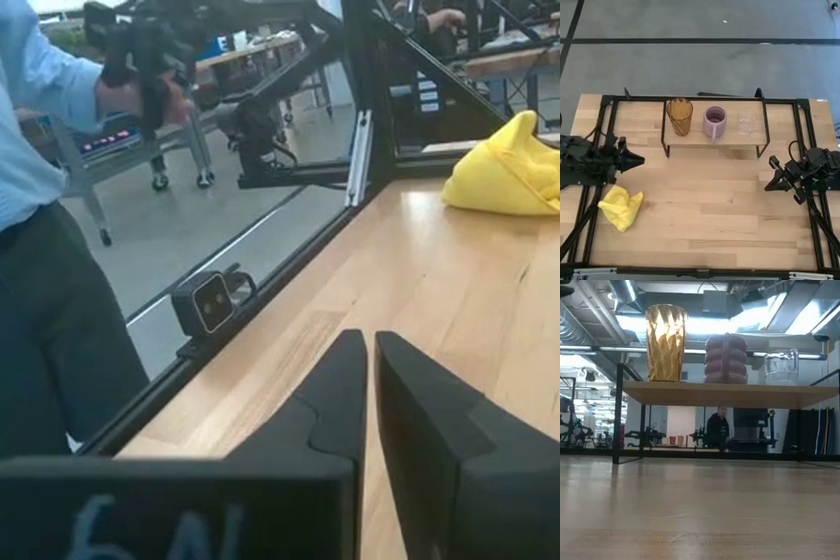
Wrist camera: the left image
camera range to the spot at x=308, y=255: 59.5 cm
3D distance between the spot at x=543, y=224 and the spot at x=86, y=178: 360.2 cm
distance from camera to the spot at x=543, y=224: 52.4 cm
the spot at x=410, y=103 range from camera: 74.5 cm
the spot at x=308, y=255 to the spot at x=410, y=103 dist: 32.3 cm
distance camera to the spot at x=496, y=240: 51.7 cm
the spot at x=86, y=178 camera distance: 365.9 cm
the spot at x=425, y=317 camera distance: 42.3 cm
